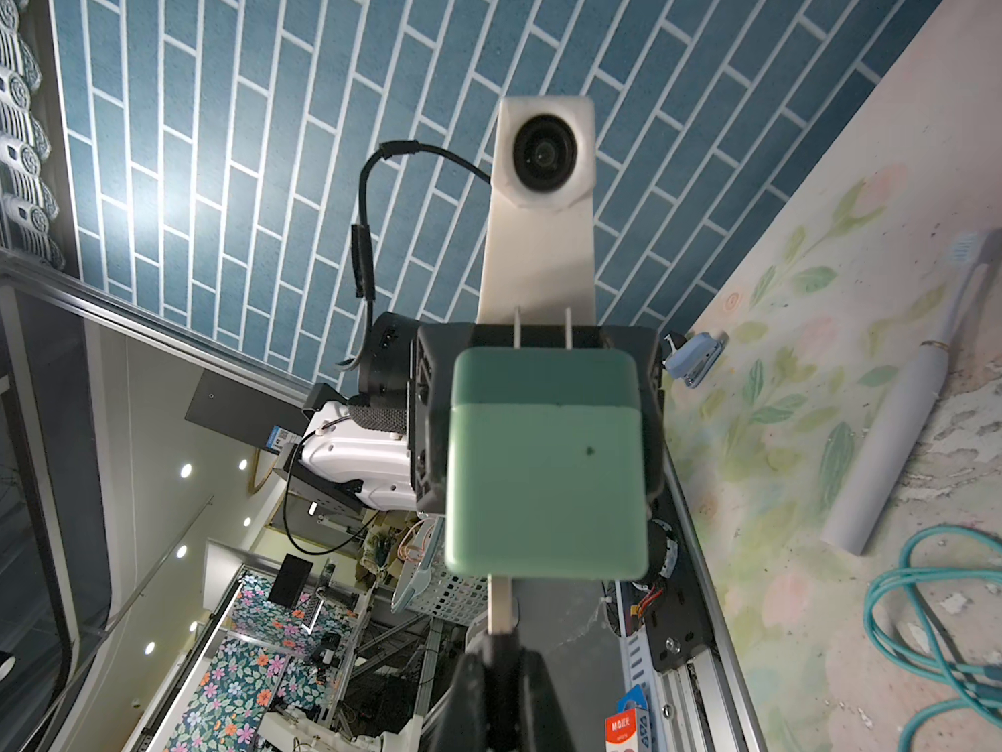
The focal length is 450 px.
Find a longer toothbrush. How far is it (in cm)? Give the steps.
Pixel: (917, 388)
Edge pixels: (840, 548), (985, 232)
Size in the image = √((985 − 840)² + (548 − 232)²) = 348 px
Actual size ≈ 21.9 cm
Depth = focal length × actual size ÷ size in the image = 450 × 21.9 ÷ 348 = 28.3 cm
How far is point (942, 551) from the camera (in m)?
0.257
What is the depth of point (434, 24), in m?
0.482
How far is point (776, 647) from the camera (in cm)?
32.8
